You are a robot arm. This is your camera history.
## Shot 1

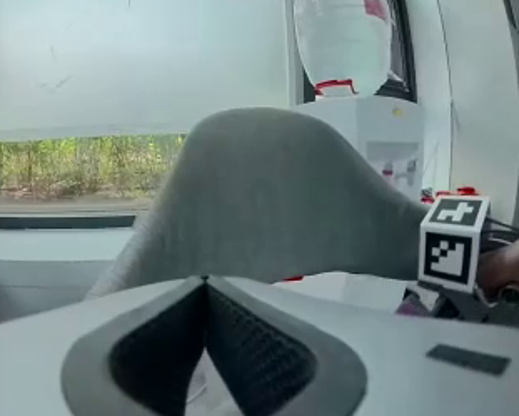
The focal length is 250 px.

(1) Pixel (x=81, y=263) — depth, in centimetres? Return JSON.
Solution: {"answer_cm": 67.2}
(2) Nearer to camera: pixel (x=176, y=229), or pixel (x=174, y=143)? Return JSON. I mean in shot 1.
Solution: {"answer": "pixel (x=176, y=229)"}
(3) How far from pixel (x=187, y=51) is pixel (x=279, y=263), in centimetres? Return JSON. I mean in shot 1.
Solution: {"answer_cm": 97.1}
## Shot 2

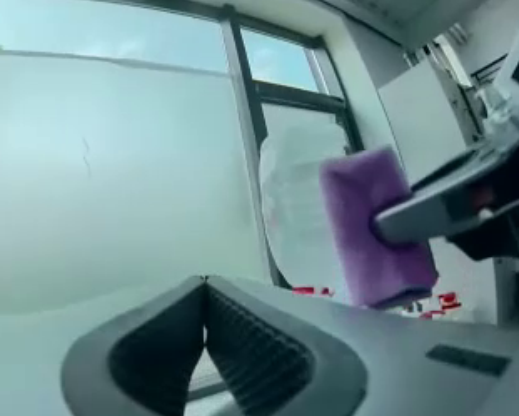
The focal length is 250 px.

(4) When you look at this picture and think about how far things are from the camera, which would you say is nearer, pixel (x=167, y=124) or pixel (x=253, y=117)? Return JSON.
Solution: {"answer": "pixel (x=167, y=124)"}
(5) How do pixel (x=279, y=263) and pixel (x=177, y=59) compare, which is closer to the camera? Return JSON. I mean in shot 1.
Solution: {"answer": "pixel (x=279, y=263)"}
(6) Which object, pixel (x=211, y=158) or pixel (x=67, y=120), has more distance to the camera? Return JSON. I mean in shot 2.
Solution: {"answer": "pixel (x=211, y=158)"}
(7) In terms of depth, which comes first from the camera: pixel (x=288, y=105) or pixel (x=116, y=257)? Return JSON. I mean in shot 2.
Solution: {"answer": "pixel (x=116, y=257)"}
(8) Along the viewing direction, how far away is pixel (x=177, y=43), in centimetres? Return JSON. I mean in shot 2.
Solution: {"answer_cm": 122.7}
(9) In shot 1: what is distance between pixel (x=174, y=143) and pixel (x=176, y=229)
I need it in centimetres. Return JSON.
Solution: {"answer_cm": 85.8}
